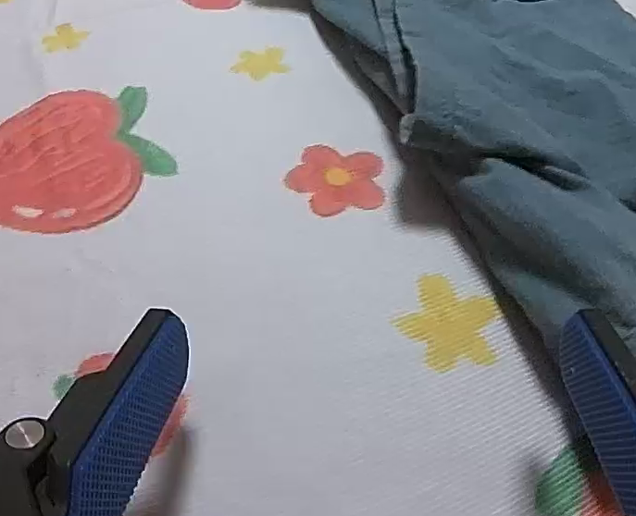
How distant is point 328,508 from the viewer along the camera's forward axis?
0.126 m

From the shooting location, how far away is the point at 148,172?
0.626ft

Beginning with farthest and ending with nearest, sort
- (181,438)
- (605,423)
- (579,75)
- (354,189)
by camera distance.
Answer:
(579,75) → (354,189) → (181,438) → (605,423)

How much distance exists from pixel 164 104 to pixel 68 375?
11.8cm

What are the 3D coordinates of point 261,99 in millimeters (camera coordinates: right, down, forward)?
(-23, -62, 221)

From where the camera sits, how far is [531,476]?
130 millimetres

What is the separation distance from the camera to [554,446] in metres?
0.136

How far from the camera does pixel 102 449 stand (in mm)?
88

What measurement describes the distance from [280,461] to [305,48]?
0.182 m

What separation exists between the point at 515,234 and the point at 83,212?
0.136 m

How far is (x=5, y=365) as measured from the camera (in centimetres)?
14.1

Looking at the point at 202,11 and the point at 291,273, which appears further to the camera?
the point at 202,11

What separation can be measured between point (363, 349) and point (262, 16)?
18.3cm

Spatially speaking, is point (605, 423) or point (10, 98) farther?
point (10, 98)

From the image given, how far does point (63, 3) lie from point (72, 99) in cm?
9.5

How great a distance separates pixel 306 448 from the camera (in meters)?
0.135

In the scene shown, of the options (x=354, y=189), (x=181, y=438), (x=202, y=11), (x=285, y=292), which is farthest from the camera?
(x=202, y=11)

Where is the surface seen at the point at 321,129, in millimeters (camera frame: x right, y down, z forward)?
(1, -48, 211)

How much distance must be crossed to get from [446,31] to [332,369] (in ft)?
0.520

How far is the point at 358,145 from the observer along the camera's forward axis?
0.206 metres

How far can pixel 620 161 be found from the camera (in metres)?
0.198

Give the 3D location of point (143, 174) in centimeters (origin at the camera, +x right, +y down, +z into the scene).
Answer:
(-6.1, -2.8, 19.1)

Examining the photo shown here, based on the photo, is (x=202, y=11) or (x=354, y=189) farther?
(x=202, y=11)
